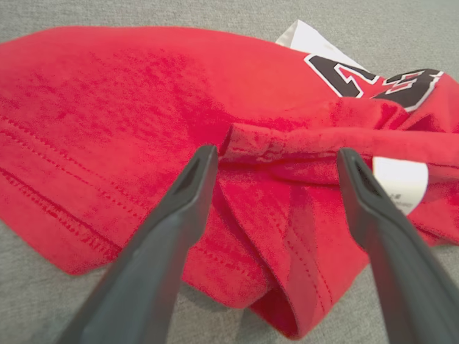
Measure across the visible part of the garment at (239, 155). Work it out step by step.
Actual size ≈ 12.7 cm
Endpoints: (220, 301), (256, 38)
Size in the image = √((256 − 220)² + (301 − 38)²) = 265 px
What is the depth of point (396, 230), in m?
0.07
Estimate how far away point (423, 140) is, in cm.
13.0
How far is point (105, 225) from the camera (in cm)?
10.7
